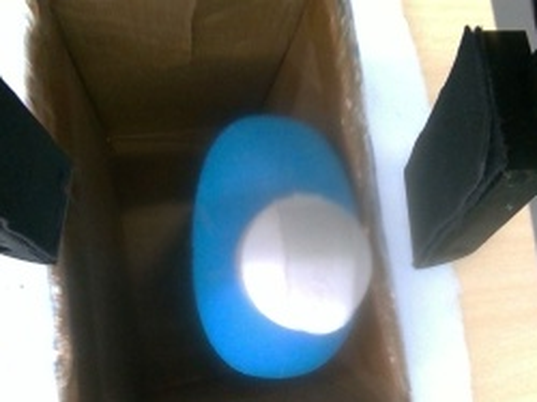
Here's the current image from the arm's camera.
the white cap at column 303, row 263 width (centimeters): 3.1
